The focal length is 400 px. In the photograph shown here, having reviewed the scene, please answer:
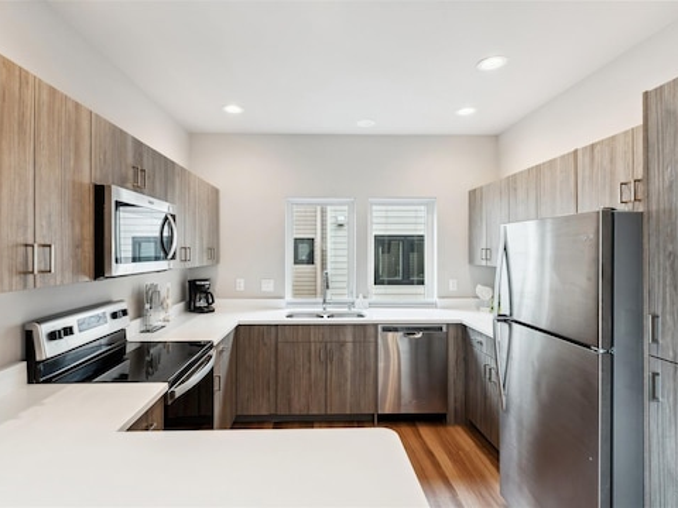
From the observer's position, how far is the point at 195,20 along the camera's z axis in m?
1.97

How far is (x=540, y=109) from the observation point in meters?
3.25

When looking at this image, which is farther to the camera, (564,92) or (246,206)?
(246,206)

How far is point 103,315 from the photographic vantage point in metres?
2.15

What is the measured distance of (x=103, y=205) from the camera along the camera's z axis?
170 cm

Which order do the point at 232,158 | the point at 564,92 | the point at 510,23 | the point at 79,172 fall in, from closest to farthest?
the point at 79,172, the point at 510,23, the point at 564,92, the point at 232,158

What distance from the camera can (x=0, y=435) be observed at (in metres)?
1.20

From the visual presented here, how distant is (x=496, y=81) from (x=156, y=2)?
210 centimetres

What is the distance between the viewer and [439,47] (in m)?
2.26

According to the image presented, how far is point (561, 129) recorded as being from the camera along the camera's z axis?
300 centimetres

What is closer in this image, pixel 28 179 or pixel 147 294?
pixel 28 179

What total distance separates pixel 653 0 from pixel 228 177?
3236mm

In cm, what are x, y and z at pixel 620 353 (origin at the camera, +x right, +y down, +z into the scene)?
(107, 38, 158)

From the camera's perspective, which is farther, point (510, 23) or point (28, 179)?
point (510, 23)

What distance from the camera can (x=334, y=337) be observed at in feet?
11.0

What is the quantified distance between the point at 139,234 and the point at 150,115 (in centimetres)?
143

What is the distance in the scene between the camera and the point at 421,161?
13.1 ft

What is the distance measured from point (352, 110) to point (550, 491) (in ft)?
9.11

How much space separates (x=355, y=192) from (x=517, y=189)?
1488 millimetres

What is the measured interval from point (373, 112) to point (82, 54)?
2042 mm

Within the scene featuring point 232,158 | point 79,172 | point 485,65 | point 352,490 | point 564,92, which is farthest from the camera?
point 232,158

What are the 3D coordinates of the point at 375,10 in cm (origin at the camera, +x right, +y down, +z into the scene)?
(17, -116, 192)

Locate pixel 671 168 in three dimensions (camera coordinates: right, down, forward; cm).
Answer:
(114, -29, 143)
